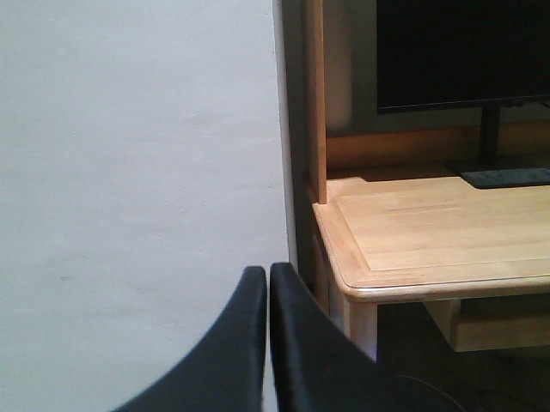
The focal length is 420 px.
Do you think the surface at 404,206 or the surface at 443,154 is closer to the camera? The surface at 404,206
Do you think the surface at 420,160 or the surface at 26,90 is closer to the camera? The surface at 26,90
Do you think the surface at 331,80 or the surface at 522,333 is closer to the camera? The surface at 522,333
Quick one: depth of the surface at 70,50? 0.733 m
